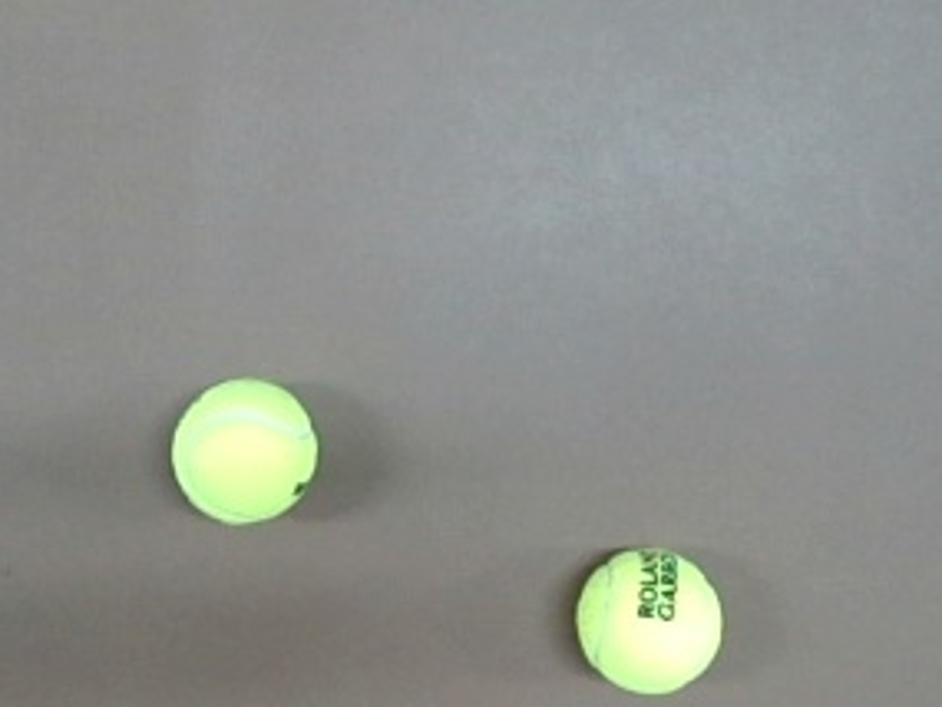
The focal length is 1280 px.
Query: Could you tell me the width of the ball located at (x=646, y=612)?
A: 67mm
B: 134mm
C: 268mm
Result: A
